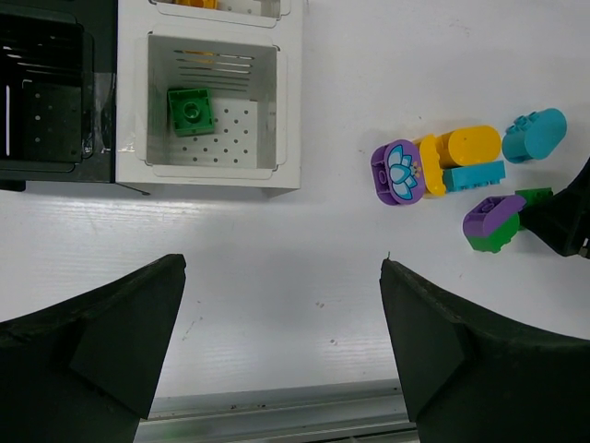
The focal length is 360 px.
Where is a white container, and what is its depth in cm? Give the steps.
Pixel: (288, 111)
Edge pixels: (117, 92), (300, 95)
Span in pixels = √((300 - 117)² + (95 - 92)²) = 183 px
Real span ≈ 10.4 cm
Depth = focal length × real span / span in pixels = 360 × 10.4 / 183 = 20.5 cm
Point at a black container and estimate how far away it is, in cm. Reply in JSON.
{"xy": [46, 92], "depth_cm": 28.3}
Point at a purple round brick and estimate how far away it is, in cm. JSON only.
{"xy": [396, 172], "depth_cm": 34.5}
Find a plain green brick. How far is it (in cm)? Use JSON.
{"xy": [191, 110], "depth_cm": 30.1}
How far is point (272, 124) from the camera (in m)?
0.23
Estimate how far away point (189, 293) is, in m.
0.34
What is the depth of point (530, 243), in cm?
42.1
